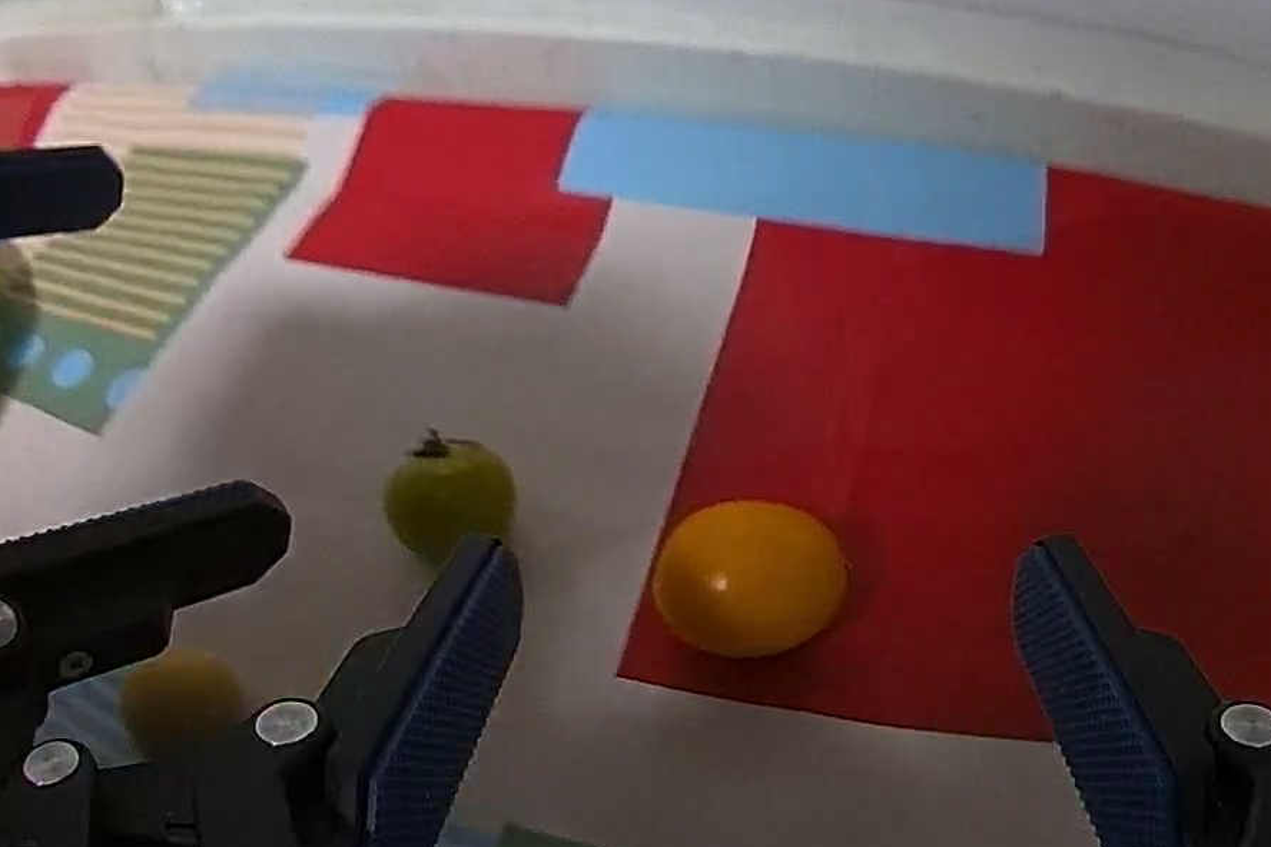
Q1. Can I get the width of the orange fruit seen at (749,578)? Give it in meters.
A1. 0.04 m

Q2. Seen from the camera, which is farther off, the patterned mat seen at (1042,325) or the green fruit seen at (451,497)?
A2. The patterned mat

Q3. Let me know the depth of the orange fruit seen at (749,578). Give it in meters.
A3. 0.16 m

